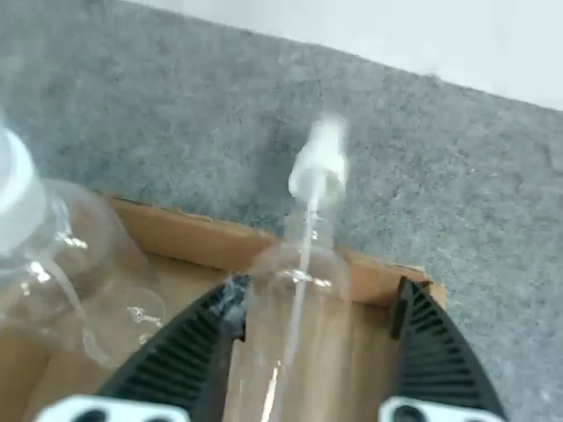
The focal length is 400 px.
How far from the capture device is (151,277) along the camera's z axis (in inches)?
7.28

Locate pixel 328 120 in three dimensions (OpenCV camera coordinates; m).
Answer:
(0.022, -0.054, 0.238)

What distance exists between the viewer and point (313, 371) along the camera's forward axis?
172mm

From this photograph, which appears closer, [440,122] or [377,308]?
[377,308]

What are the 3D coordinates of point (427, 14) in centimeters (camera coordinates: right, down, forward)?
(7.8, -11.3, 22.9)

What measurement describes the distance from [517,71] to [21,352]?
293mm

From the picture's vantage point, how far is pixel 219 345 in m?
0.098

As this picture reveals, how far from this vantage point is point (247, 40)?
264 mm

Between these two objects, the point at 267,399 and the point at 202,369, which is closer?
the point at 202,369

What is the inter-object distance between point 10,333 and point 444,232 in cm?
19.7

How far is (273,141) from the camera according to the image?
0.749 ft

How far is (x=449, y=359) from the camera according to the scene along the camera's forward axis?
0.291ft

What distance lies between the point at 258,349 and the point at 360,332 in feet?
0.153

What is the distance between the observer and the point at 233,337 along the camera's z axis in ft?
0.355

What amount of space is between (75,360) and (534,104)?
0.958 ft

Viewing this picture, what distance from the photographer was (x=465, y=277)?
19.7 cm

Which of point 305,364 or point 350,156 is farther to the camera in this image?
point 350,156
